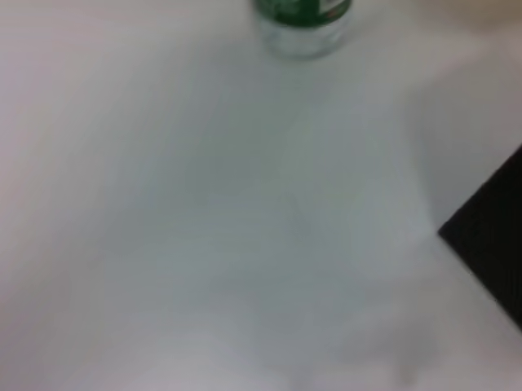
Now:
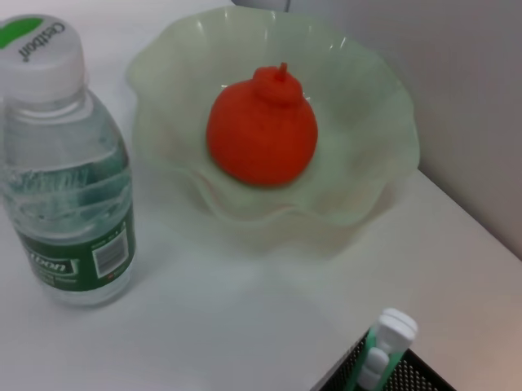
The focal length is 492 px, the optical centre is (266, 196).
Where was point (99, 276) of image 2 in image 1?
[320, 10]
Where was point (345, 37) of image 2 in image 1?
out of view
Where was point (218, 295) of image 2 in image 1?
[433, 65]
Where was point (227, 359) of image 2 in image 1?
[440, 125]
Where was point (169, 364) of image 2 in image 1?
[377, 121]
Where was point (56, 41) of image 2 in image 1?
out of view
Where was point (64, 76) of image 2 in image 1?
out of view
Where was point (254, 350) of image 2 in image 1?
[471, 121]
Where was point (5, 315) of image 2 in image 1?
[223, 58]
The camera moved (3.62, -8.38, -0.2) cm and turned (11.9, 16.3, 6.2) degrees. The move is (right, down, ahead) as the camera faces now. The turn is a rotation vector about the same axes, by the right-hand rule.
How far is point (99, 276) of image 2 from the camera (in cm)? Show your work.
Same point in image 1: (320, 10)
Lens distortion: small
Without the rotation = (320, 10) rotated by (-11.9, -16.3, -6.2) degrees = (165, 121)
Disparity in y = 121 − 276 = -155 px
Pixels from centre = 121 − 196 = -75 px
Depth = (focal length × move down − pixels from centre × move ahead) / disparity = (492 × (-8.38) − (-75) × (-0.2)) / (-155) = (-4122.96 − 15) / (-155) = -4137.96 / (-155) = 26.7 cm
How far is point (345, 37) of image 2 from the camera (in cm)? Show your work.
Same point in image 1: out of view, so can't triangulate
Depth ≈ 42.1 cm
